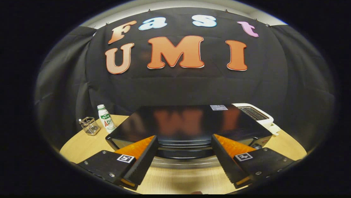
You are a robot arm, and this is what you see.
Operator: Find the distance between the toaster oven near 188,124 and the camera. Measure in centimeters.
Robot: 23.6
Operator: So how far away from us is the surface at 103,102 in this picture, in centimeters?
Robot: 91.6
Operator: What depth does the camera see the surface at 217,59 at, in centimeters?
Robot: 65.3
